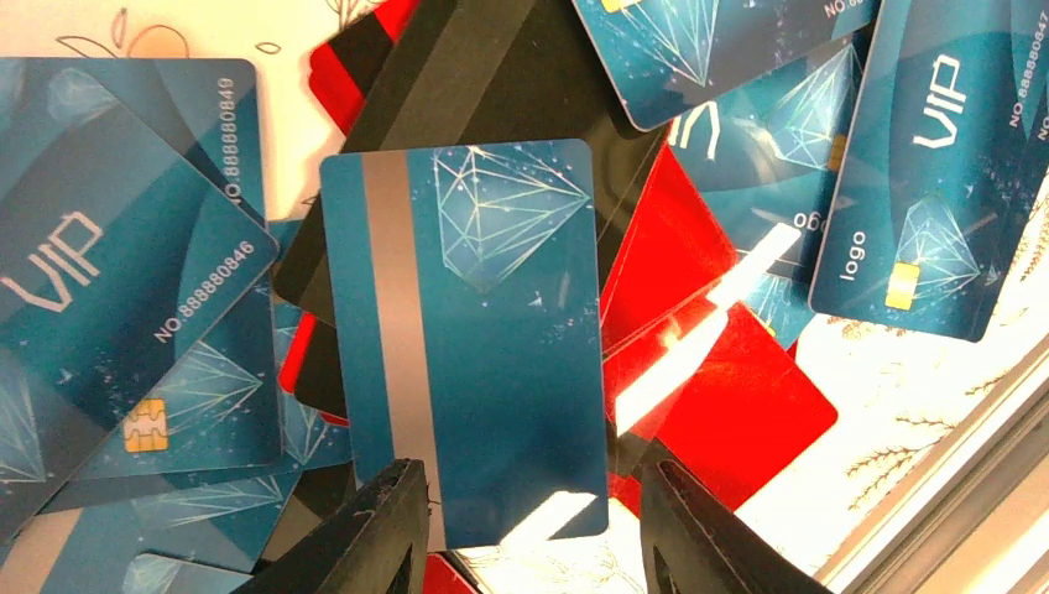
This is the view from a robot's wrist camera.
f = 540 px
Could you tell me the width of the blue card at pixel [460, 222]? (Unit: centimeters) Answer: It's about 5.3 centimeters across.
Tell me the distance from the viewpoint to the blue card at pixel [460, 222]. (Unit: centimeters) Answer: The blue card at pixel [460, 222] sits about 10.7 centimeters away.
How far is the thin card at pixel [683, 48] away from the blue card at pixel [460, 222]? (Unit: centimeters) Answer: About 5.6 centimeters apart.
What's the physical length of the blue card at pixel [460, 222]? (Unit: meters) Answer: close to 0.085 meters
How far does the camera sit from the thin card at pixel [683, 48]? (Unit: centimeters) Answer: 10.6 centimeters, roughly.
